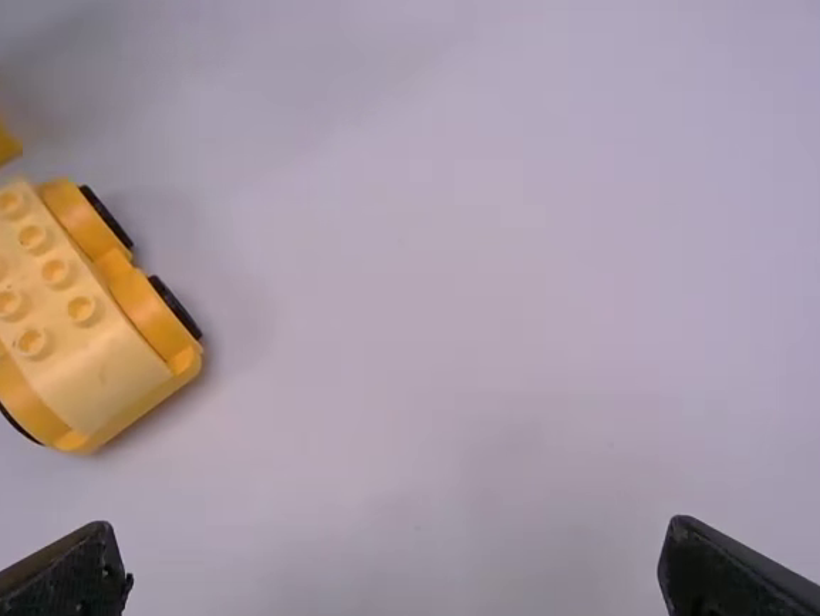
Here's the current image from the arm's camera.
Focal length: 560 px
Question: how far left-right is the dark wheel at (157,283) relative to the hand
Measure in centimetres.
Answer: 7.6 centimetres left

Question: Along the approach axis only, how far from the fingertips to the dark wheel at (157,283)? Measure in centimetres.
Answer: 10.1 centimetres

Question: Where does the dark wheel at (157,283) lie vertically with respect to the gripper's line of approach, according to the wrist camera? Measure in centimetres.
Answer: 1.3 centimetres up

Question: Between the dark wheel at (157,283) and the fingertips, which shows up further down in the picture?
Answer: the fingertips

